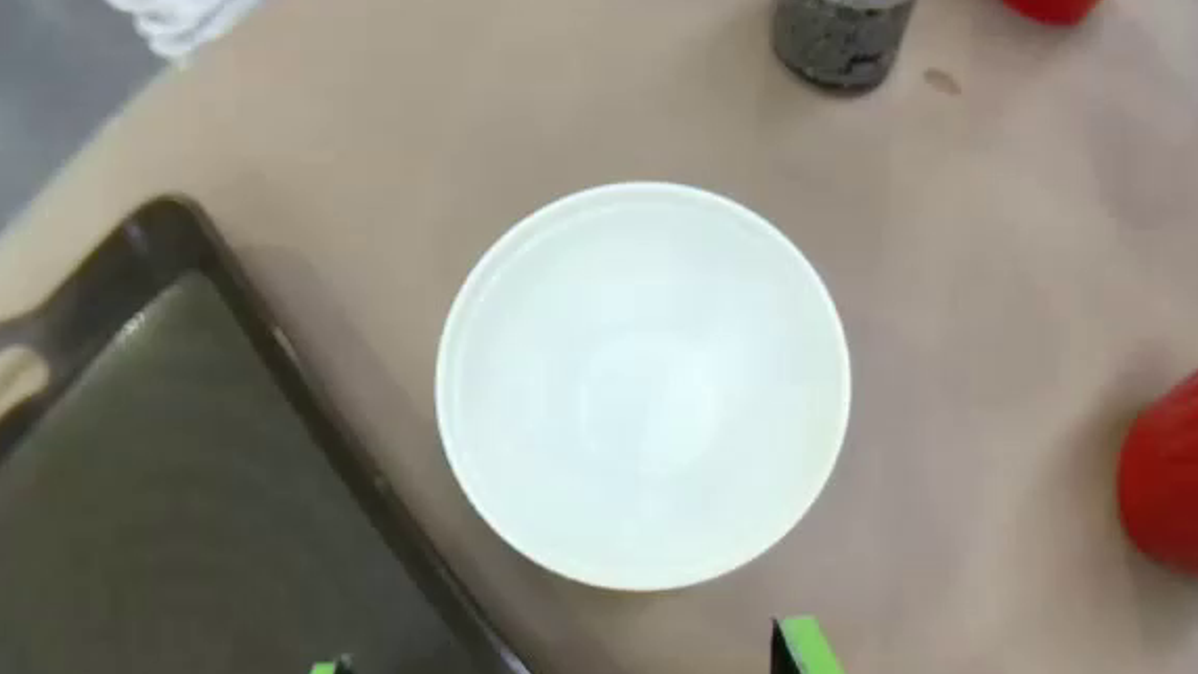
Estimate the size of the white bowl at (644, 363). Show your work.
True size ≈ 11.0 cm
Opposite edges: (436, 386), (849, 386)
Size in the image = 849 - 436 = 413 px
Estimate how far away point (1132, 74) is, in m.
0.242
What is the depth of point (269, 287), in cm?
27.9
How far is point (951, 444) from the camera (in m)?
0.226
